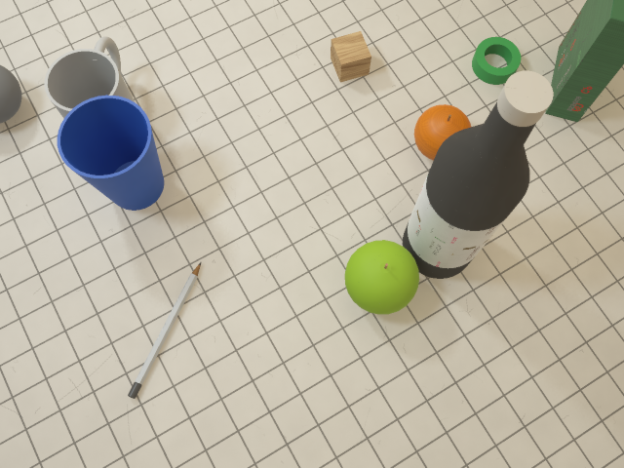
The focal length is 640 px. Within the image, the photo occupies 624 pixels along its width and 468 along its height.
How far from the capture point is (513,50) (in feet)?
2.391

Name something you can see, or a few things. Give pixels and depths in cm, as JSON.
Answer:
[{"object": "bottle", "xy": [476, 180], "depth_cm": 46.2}, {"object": "box", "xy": [596, 52], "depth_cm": 60.7}, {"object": "block", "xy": [350, 57], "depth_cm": 70.6}]

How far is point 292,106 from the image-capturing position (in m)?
0.726

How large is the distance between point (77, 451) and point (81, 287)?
6.29 inches

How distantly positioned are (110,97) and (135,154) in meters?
0.096

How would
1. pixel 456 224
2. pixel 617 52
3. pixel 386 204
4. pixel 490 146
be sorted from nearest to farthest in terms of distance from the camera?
pixel 490 146
pixel 456 224
pixel 617 52
pixel 386 204

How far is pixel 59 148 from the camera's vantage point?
1.919 feet

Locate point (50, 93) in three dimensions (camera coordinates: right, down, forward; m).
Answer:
(-0.255, -0.138, 0.631)

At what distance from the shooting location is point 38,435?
61.1 cm

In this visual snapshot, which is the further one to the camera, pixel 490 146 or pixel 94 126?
pixel 94 126

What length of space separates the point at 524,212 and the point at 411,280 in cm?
17.3

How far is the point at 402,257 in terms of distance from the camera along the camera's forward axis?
60.2 centimetres

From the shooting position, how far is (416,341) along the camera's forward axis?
25.14 inches

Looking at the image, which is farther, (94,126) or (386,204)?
(386,204)

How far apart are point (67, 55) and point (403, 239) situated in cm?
38.6

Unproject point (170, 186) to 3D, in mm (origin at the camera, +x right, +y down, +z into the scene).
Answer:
(-153, -51, 694)

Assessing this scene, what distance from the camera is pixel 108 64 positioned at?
0.654 meters

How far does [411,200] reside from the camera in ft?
2.259
